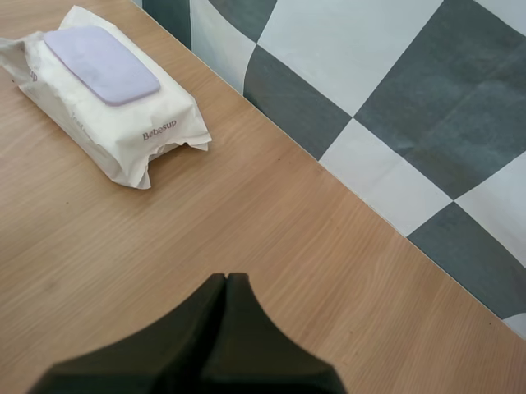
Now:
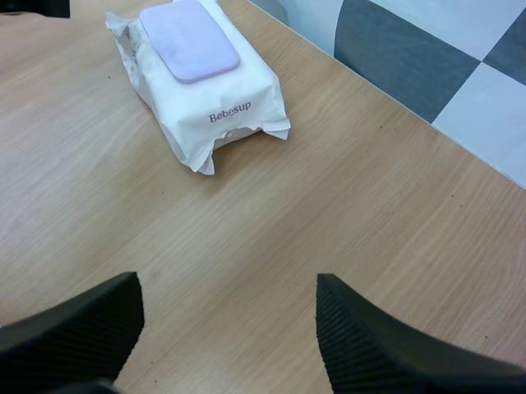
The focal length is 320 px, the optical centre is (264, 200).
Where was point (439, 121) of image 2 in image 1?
[323, 160]
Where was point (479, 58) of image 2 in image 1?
[351, 115]
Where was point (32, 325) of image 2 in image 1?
on the gripper
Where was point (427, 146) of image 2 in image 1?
[314, 179]
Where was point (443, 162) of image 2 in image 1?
[325, 193]
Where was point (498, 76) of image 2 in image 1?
[363, 130]
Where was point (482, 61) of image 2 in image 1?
[353, 117]
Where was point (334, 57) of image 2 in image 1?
[243, 95]
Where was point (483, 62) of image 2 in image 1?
[354, 118]
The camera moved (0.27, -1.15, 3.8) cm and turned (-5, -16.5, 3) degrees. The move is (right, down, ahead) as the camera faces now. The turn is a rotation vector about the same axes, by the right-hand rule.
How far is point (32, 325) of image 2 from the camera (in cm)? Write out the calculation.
Match in image 1: it moves with the camera, so can't triangulate
Depth by eye ~ 7.2 cm
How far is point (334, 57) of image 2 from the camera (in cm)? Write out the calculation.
Match in image 1: (243, 95)
Lens distortion: small
Without the rotation = (243, 95) rotated by (5, 16.5, -3) degrees = (331, 59)
Parallax in x = 331 - 334 = -3 px, too small to triangulate
Depth by eye ~ 40.0 cm
